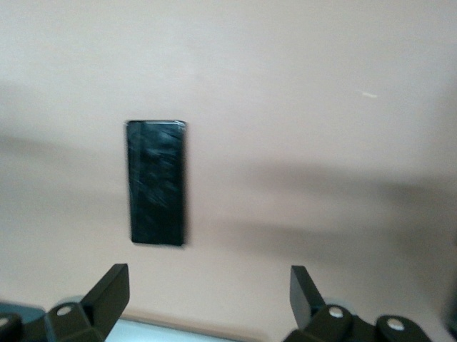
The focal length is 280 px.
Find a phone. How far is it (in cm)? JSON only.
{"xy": [154, 142], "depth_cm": 33.0}
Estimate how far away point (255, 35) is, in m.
0.295
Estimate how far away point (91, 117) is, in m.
0.338
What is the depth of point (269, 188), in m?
0.323
